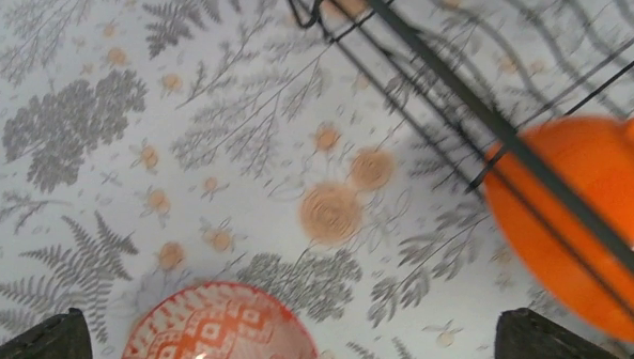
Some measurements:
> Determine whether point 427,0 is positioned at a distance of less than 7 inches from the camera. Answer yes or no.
no
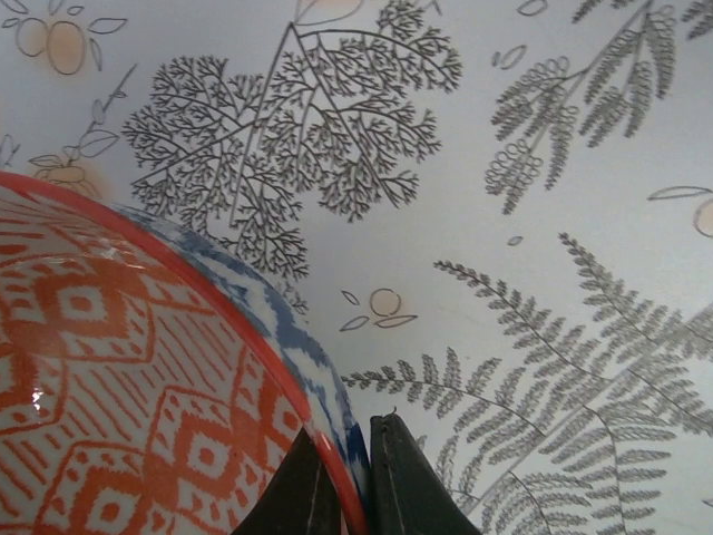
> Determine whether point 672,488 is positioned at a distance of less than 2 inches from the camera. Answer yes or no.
no
